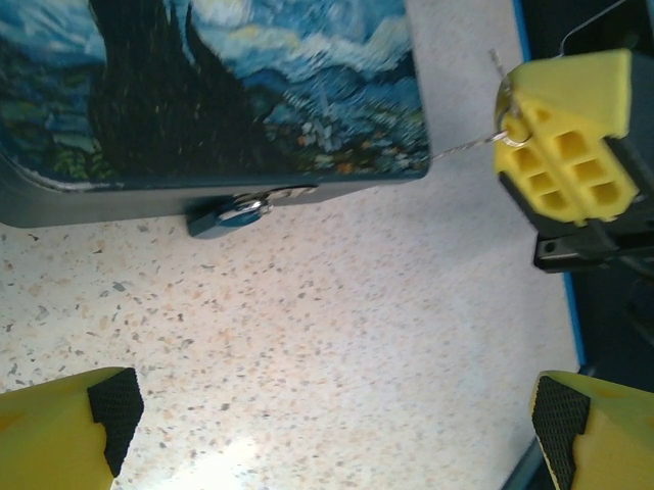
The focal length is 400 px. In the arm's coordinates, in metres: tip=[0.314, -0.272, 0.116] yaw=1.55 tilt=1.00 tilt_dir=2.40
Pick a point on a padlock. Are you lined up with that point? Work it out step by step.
Padlock: pixel (229, 215)
Going straight down, the gripper lands at: (153, 362)
Offset right in the image ≈ 0.013 m
Offset up in the image ≈ 0.060 m
Image right, in the arm's axes = (cos(yaw), sin(yaw)) = (cos(1.55), sin(1.55)) = (0.021, 1.000)
Image up, in the arm's axes = (-sin(yaw), cos(yaw)) = (-1.000, 0.021)
Move = offset right × image right + offset up × image up = 0.013 × (0.021, 1.000) + 0.060 × (-1.000, 0.021) = (-0.060, 0.014) m
Goal = tip + move = (0.314, -0.272) + (-0.060, 0.014) = (0.254, -0.258) m
Distance to move = √((-0.060)² + 0.014²) = 0.062 m
Lined up (within 0.02 m)? 0.062 ≥ 0.02, so no
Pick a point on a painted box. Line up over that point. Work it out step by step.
Painted box: pixel (235, 92)
Going straight down, the gripper lands at: (153, 362)
Offset right in the image ≈ -0.014 m, ignoring height (the point only appears right of the landing spot because of the viewpoint)
Offset up in the image ≈ 0.086 m
Image right, in the arm's axes = (cos(yaw), sin(yaw)) = (cos(1.55), sin(1.55)) = (0.021, 1.000)
Image up, in the arm's axes = (-sin(yaw), cos(yaw)) = (-1.000, 0.021)
Move = offset right × image right + offset up × image up = -0.014 × (0.021, 1.000) + 0.086 × (-1.000, 0.021) = (-0.086, -0.012) m
Goal = tip + move = (0.314, -0.272) + (-0.086, -0.012) = (0.228, -0.284) m
Distance to move = √((-0.086)² + (-0.012)²) = 0.087 m
Already lined up (within 0.02 m)? 0.087 ≥ 0.02, so no
